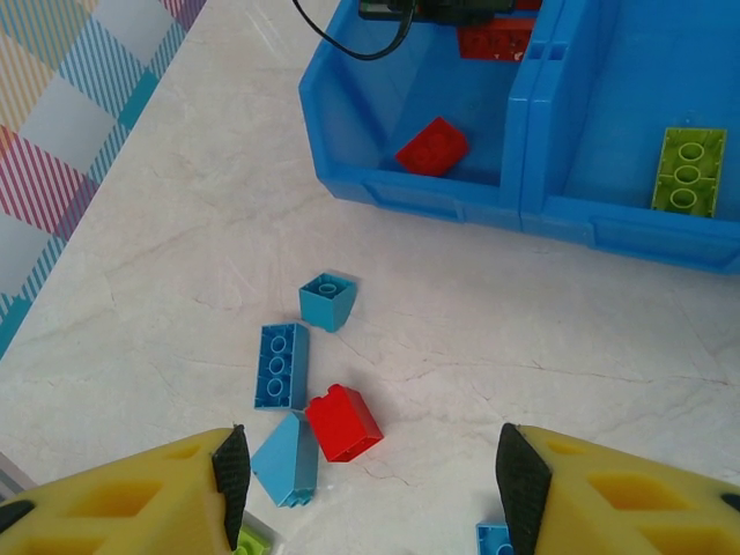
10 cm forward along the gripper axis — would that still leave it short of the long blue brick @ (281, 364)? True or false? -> True
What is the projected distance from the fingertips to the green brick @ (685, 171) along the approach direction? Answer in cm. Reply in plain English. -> Along where the gripper points, the separation between its tips and the green brick @ (685, 171) is 20.9 cm.
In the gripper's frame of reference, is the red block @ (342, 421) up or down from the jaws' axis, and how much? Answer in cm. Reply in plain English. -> For the arm to point straight at the red block @ (342, 421), its up/down shift in the gripper frame is 14.0 cm down.
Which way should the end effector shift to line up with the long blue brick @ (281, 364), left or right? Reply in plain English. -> Measured against the claw, the long blue brick @ (281, 364) lies left.
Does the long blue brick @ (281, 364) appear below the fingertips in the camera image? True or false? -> False.
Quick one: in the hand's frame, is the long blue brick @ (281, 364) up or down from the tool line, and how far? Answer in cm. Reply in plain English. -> The up/down offset of the long blue brick @ (281, 364) from the tool axis, in the gripper frame, is 14.0 cm down.
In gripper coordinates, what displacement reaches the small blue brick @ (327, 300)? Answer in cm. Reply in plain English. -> In the gripper's frame, the offset from the fingertips to the small blue brick @ (327, 300) is 2.9 cm left, 8.7 cm down and 22.2 cm forward.
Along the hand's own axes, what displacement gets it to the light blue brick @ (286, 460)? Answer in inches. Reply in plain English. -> In the end effector's own frame, reaching the light blue brick @ (286, 460) takes a move of 2.1 in left, 6.6 in down and 5.8 in forward.
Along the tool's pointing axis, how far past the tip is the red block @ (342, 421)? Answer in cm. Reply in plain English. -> Along the tool axis, the red block @ (342, 421) sits beyond the tool tip by 15.5 cm.
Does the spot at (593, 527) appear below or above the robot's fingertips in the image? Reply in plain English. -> In the image, the spot at (593, 527) is below the robot's fingertips.
